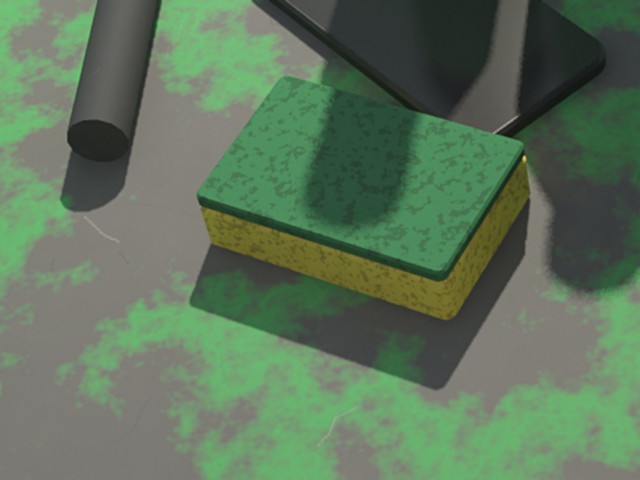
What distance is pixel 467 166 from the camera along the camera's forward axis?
0.84 meters

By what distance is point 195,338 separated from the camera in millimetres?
848

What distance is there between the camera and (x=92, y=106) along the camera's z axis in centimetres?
90.0

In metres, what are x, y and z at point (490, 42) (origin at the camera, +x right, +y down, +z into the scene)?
(0.067, -0.078, 0.911)

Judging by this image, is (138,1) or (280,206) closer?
(280,206)

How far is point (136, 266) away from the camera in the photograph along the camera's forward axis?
0.88 m

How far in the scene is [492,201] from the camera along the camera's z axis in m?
0.83

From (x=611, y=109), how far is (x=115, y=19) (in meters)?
0.20

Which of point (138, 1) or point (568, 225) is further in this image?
point (138, 1)

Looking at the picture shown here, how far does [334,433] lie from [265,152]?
0.12 m

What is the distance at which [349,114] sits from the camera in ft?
2.85

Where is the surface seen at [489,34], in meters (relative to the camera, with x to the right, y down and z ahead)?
(0.067, -0.082, 0.914)

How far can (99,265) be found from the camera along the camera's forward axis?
880 mm

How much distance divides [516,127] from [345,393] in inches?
5.28

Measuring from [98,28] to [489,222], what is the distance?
0.640 feet

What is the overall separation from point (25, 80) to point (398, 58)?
0.16 metres

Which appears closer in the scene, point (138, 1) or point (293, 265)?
point (293, 265)

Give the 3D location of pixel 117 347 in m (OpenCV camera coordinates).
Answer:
(-0.075, 0.040, 0.852)

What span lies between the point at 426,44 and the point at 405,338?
142mm

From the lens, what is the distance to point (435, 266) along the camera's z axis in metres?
0.81

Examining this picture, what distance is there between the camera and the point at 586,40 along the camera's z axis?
903mm
